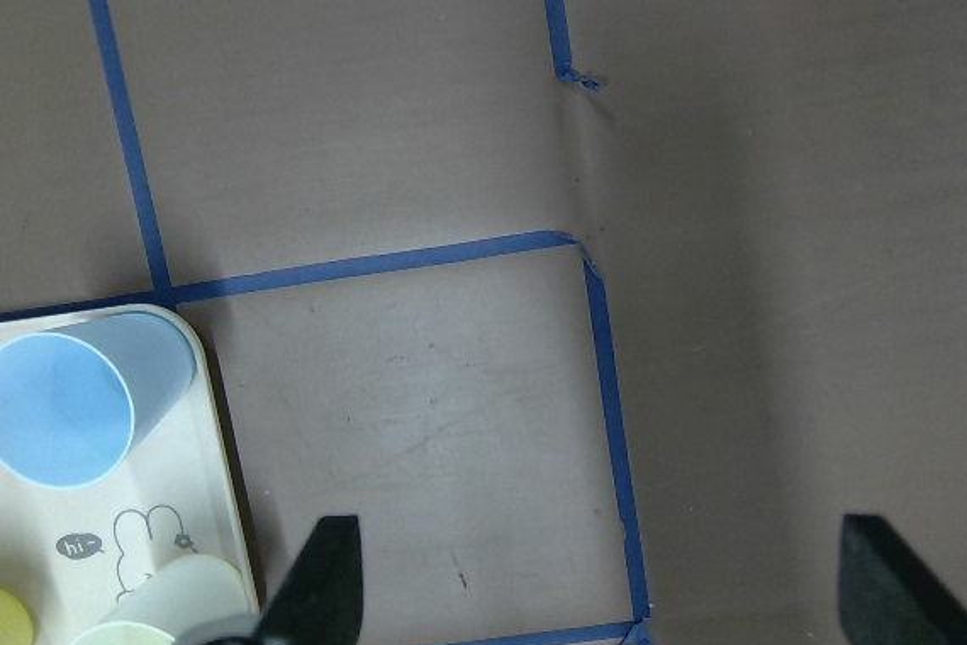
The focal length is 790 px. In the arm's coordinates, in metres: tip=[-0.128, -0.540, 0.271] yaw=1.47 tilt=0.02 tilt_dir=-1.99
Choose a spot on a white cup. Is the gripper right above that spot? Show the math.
White cup: pixel (194, 591)
Where the gripper would land: (581, 296)
Gap right in the image ≈ -0.213 m
Gap up in the image ≈ -0.153 m
Image right, in the arm's axes = (cos(yaw), sin(yaw)) = (cos(1.47), sin(1.47)) = (0.101, 0.995)
Image up, in the arm's axes = (-sin(yaw), cos(yaw)) = (-0.995, 0.101)
Move = gap right * image right + gap up * image up = -0.213 * (0.101, 0.995) + (-0.153) * (-0.995, 0.101) = (0.131, -0.227) m
Goal = tip + move = (-0.128, -0.540) + (0.131, -0.227) = (0.003, -0.767) m
Distance to move = sqrt(0.131^2 + (-0.227)^2) = 0.262 m
Lined up (within 0.02 m)? 0.262 >= 0.02, so no
